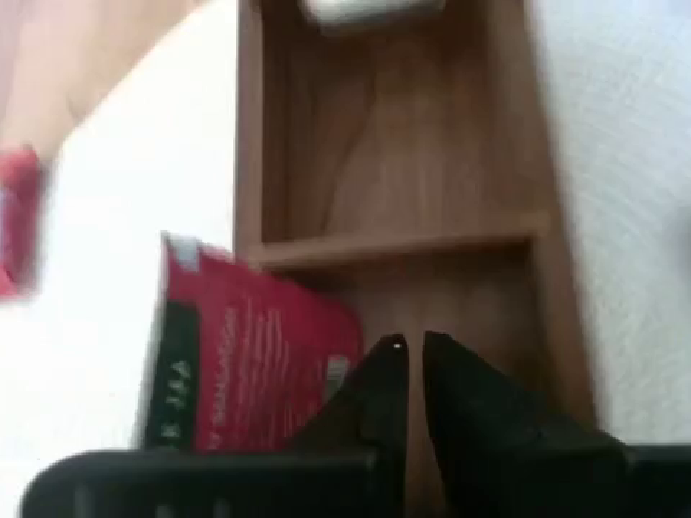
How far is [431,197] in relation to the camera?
0.140 m

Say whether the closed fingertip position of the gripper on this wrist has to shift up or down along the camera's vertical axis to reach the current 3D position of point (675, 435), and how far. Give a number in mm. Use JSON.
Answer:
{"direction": "down", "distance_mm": 25}

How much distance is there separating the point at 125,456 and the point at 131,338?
147 mm

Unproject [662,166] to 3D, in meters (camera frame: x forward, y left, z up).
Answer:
(0.129, -0.091, 0.027)

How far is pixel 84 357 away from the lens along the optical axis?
17.4 centimetres

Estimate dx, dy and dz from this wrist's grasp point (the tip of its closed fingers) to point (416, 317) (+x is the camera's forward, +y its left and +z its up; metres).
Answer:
(0.015, -0.004, 0.005)

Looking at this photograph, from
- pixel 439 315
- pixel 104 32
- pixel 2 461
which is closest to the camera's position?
pixel 439 315

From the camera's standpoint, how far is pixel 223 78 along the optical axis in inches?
7.33

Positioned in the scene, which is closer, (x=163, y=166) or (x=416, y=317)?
(x=416, y=317)

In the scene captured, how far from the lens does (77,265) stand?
0.608ft

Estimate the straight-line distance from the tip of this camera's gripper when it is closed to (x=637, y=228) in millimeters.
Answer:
76

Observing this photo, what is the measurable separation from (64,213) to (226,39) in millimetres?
97

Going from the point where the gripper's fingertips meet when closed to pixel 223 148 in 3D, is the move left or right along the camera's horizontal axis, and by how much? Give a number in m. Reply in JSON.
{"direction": "left", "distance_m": 0.061}

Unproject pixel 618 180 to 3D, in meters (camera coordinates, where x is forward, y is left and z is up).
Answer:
(0.132, -0.080, 0.023)

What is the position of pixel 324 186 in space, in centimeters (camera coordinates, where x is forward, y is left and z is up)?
(14.7, 0.6, 2.3)

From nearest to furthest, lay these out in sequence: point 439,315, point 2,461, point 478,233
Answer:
point 478,233 → point 439,315 → point 2,461

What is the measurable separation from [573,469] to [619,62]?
0.467 ft

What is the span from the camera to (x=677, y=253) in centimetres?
12.3

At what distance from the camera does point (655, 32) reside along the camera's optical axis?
13.9 cm

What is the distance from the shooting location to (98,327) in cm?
17.5

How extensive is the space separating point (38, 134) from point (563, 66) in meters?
0.215

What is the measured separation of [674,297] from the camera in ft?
0.396

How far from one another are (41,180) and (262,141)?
13.8cm

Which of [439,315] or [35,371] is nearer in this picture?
[439,315]

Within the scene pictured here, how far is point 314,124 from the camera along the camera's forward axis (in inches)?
6.03

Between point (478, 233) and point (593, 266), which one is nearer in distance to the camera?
point (478, 233)

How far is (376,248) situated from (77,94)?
17.9cm
